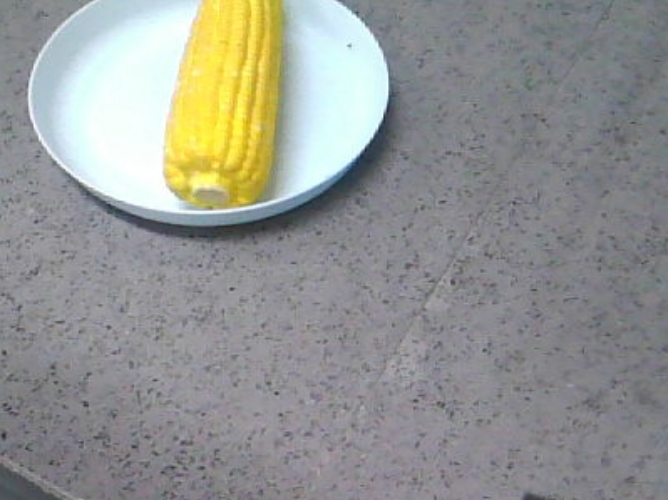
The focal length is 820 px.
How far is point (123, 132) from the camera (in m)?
0.429
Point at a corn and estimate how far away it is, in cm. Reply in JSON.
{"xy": [223, 107], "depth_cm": 37.5}
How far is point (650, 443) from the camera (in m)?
0.340
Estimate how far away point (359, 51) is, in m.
0.448
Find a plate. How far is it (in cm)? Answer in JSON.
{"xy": [104, 71], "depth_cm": 45.2}
